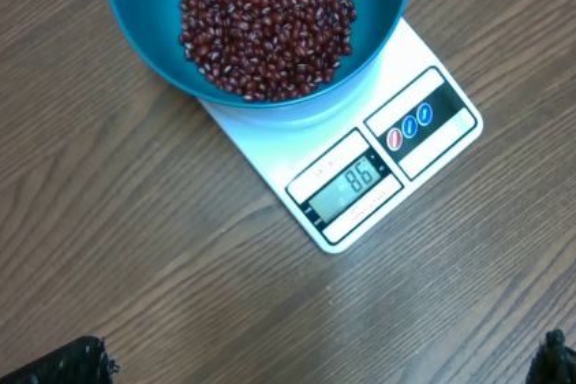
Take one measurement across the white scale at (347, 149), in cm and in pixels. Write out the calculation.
Physical size ≈ 15.1 cm
Edges: (266, 180), (428, 48)
Size in the image = √((428 − 266)² + (180 − 48)²) = 209 px
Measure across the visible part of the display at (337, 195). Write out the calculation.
Physical size ≈ 5.1 cm
Edges: (318, 212), (373, 165)
Size in the image = √((373 − 318)² + (212 − 165)²) = 72 px
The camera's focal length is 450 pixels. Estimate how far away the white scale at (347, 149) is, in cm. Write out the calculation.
Distance = focal length × physical size / size in the image = 450 × 15.1 / 209 = 32.5 cm
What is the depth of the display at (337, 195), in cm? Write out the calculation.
Distance = focal length × physical size / size in the image = 450 × 5.1 / 72 = 31.9 cm
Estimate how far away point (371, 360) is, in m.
0.324
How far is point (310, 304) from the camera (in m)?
0.326
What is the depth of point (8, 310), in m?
0.318
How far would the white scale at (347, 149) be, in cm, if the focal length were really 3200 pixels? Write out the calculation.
Distance = focal length × physical size / size in the image = 3200 × 15.1 / 209 = 231.2 cm
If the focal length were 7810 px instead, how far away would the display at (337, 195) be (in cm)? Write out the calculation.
Distance = focal length × physical size / size in the image = 7810 × 5.1 / 72 = 553.2 cm
